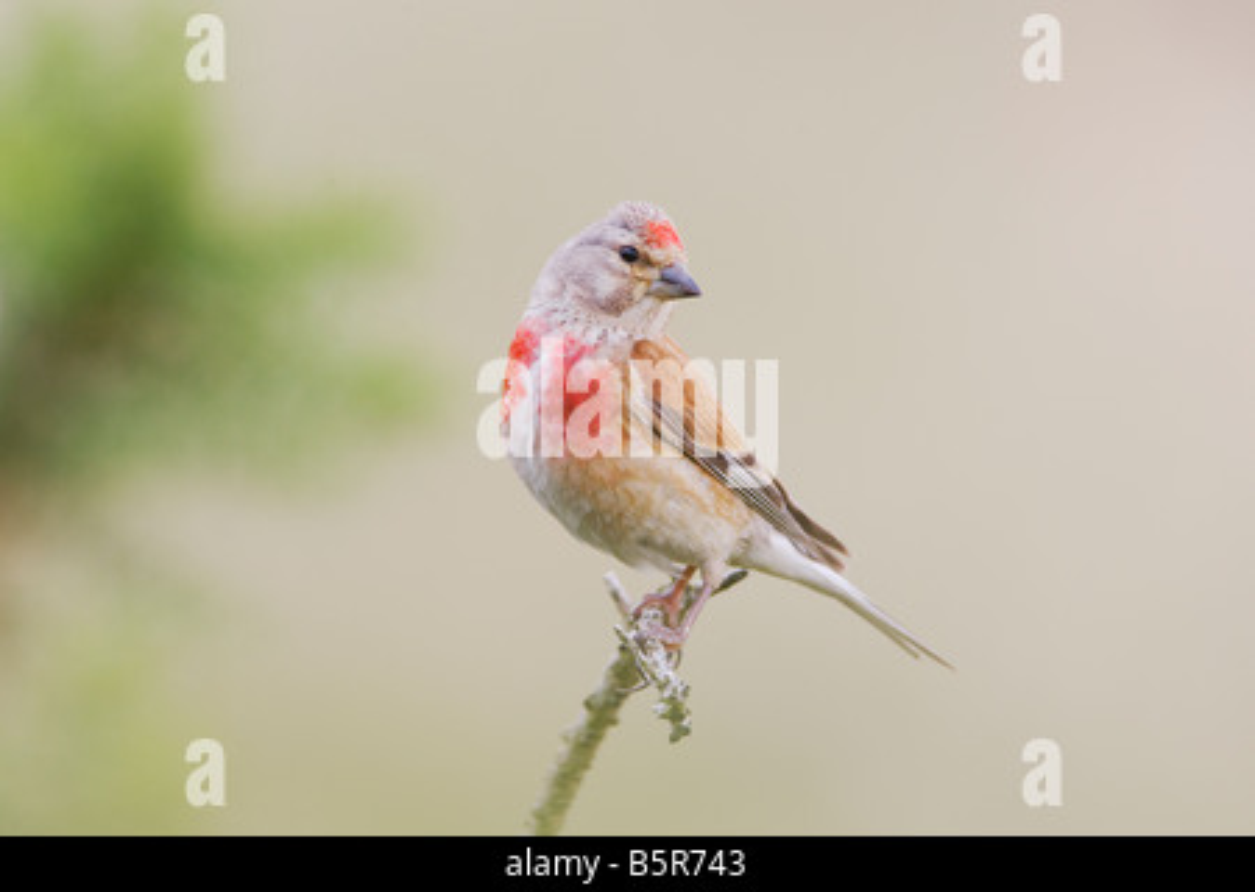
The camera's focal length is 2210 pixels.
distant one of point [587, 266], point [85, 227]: point [587, 266]
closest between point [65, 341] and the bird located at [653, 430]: point [65, 341]
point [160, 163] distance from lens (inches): 15
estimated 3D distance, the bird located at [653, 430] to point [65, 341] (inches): 6
